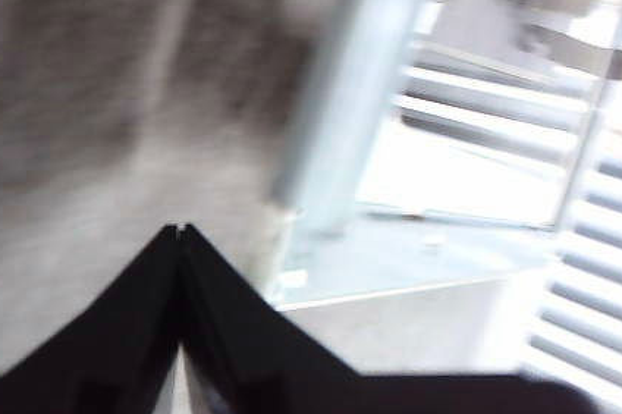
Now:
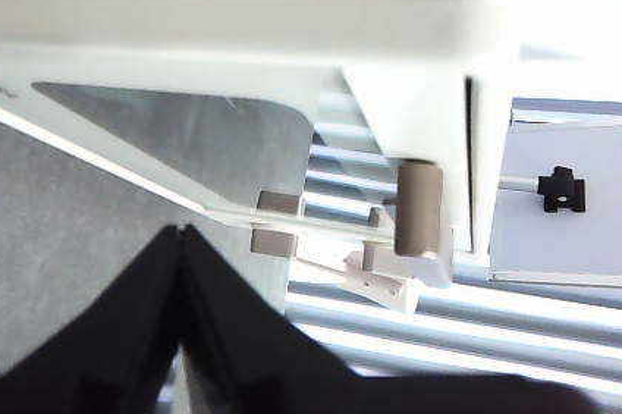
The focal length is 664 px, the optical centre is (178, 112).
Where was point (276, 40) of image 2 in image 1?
out of view
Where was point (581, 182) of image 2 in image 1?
out of view
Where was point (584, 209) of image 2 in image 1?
out of view
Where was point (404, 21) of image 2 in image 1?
out of view
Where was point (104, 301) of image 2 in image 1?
on the gripper
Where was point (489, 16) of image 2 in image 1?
out of view
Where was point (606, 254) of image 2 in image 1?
out of view
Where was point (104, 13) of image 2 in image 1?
out of view
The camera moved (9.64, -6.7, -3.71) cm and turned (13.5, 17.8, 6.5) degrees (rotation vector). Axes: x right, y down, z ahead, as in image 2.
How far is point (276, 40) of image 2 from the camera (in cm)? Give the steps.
Match in image 1: out of view, so can't triangulate
Estimated depth: about 13.0 cm
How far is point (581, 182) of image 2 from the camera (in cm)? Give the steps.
Match in image 1: out of view, so can't triangulate
Estimated depth: about 114.7 cm
